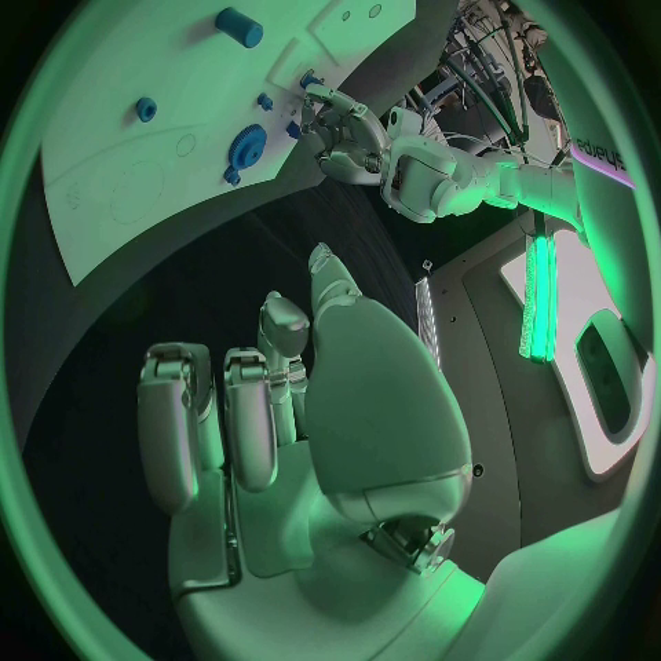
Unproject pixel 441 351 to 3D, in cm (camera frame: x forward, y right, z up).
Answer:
(168.5, 118.6, -17.9)

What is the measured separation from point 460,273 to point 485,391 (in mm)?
1424

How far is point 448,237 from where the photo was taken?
7.157 ft

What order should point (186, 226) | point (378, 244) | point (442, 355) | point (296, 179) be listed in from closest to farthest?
point (186, 226) < point (296, 179) < point (442, 355) < point (378, 244)

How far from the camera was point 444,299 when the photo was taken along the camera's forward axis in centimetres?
202.7

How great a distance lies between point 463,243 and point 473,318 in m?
1.167

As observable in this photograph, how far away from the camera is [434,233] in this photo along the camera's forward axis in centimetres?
221.2

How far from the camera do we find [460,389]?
133.5 cm

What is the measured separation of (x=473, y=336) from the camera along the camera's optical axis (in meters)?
1.490

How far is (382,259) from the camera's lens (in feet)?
6.758

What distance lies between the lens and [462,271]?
6.662 feet

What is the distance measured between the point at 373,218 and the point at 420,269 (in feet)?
3.080

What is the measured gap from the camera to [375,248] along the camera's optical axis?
6.611 ft

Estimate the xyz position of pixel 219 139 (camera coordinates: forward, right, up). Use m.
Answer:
(0.155, -0.126, 0.181)

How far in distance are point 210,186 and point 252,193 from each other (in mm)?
160

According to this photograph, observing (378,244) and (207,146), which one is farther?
(378,244)

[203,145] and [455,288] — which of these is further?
[455,288]

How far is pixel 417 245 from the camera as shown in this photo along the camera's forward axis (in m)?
2.349

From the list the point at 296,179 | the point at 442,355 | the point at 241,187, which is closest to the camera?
the point at 241,187

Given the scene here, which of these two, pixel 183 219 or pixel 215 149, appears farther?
pixel 183 219

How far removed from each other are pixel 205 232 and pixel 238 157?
15.9 cm

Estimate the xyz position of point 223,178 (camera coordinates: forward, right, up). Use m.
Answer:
(0.221, -0.154, 0.184)

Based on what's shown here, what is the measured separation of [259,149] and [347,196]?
2031 mm
